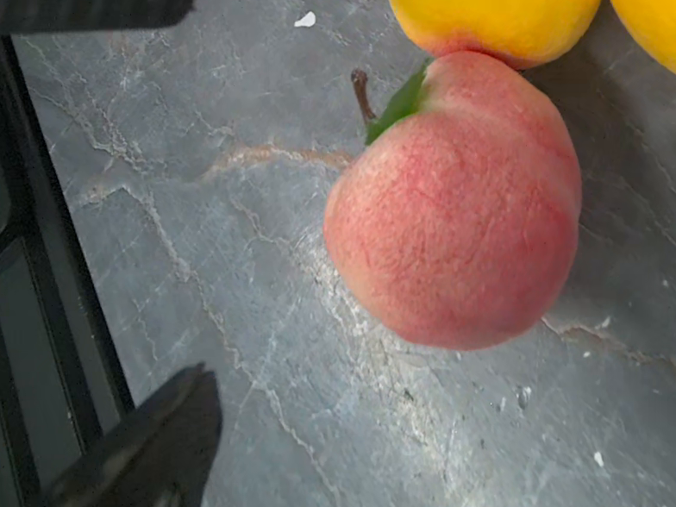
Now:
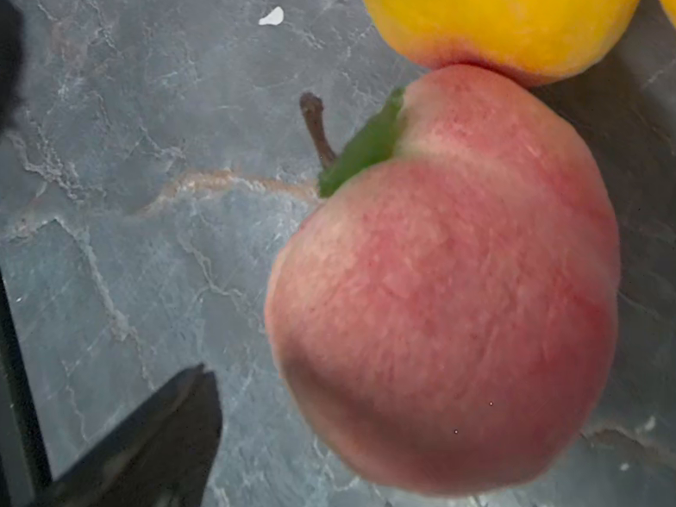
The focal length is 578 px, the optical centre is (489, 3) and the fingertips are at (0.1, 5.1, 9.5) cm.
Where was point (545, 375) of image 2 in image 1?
[525, 253]
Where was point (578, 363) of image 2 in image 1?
[547, 249]
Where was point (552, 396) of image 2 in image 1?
[530, 268]
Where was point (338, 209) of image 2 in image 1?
[384, 144]
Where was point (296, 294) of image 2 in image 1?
[354, 202]
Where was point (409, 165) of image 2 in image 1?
[432, 114]
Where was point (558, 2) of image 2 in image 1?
[537, 4]
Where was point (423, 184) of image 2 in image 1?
[443, 126]
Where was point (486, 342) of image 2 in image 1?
[486, 228]
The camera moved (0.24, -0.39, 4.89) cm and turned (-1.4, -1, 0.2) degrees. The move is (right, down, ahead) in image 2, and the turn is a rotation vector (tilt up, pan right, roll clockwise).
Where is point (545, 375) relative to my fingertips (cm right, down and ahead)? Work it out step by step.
In image 1: (525, 253)
Lens distortion: small
With the camera's turn undone = (525, 253) rotated by (1.4, 1, -0.2) degrees = (536, 237)
Parallax in y = 237 - 375 = -138 px
Pixels from centre = 237 - 3 = 234 px
Depth = (focal length × move down - pixels from centre × move ahead) / parallax = (578 × (-0.39) - 234 × 4.89) / (-138) = (-225.42 - 1144.26) / (-138) = -1369.68 / (-138) = 9.9 cm
Right of the camera ≈ 1.0 cm
Down from the camera ≈ 5.9 cm
Offset = (right, down, depth) - fingertips = (1.0, 5.9, 9.9) - (0.1, 5.1, 9.5) = (0.9, 0.8, 0.4) cm
Would closing now pinch that exact spot? yes
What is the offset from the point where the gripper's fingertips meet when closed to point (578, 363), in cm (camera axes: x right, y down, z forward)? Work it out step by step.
In image 1: (547, 249)
Lens distortion: small
With the camera's turn undone = (547, 249) rotated by (1.4, 1, -0.2) degrees = (557, 233)
Parallax in y = 233 - 363 = -130 px
Pixels from centre = 233 - 3 = 230 px
Depth = (focal length × move down - pixels from centre × move ahead) / parallax = (578 × (-0.39) - 230 × 4.89) / (-130) = (-225.42 - 1124.7) / (-130) = -1350.12 / (-130) = 10.4 cm
Right of the camera ≈ 1.6 cm
Down from the camera ≈ 6.1 cm
Offset = (right, down, depth) - fingertips = (1.6, 6.1, 10.4) - (0.1, 5.1, 9.5) = (1.5, 1.0, 0.9) cm
Would closing now pinch that exact spot? maybe
